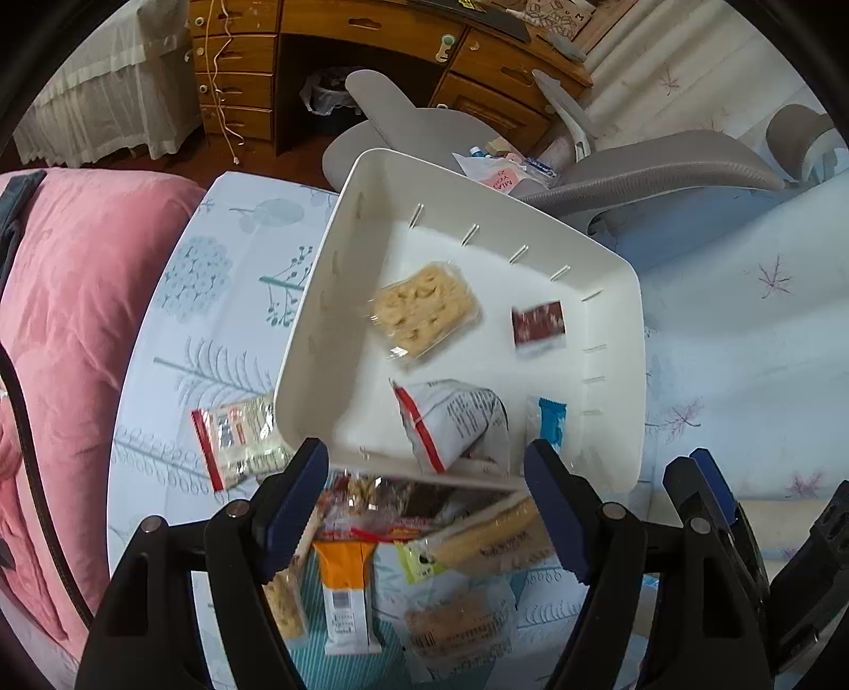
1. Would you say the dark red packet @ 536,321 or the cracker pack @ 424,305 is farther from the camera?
the dark red packet
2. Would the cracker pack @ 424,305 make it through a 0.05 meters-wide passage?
no
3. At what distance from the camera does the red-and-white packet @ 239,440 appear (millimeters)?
225 millimeters
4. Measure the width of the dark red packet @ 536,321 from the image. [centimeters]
3.7 centimeters
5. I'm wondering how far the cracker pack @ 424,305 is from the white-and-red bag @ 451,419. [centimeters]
10.5 centimeters
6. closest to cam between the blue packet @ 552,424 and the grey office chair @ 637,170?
the grey office chair
